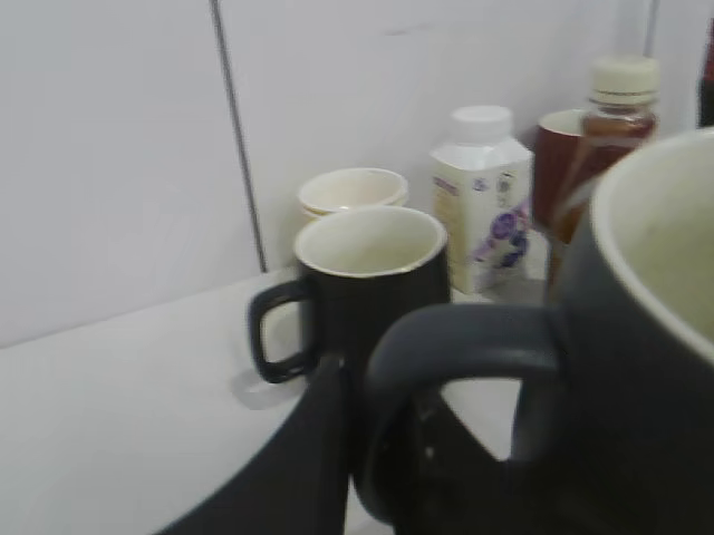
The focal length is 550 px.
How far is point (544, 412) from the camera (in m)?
0.096
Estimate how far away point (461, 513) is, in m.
0.065
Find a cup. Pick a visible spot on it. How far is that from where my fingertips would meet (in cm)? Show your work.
Where the fingertips would meet: at (369, 411), depth: about 12.0 cm
Cup: at (373, 261), depth: about 32.2 cm
Ahead = object depth - fingertip depth = 32.2 - 12.0 = 20.2 cm
Right of the fingertips: about 0.7 cm
Down from the fingertips: about -2.8 cm
Distance = sqrt(ahead^2 + right^2 + down^2) = sqrt(20.2^2 + 0.7^2 + (-2.8)^2) = 20.4 cm
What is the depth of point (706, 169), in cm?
10.8
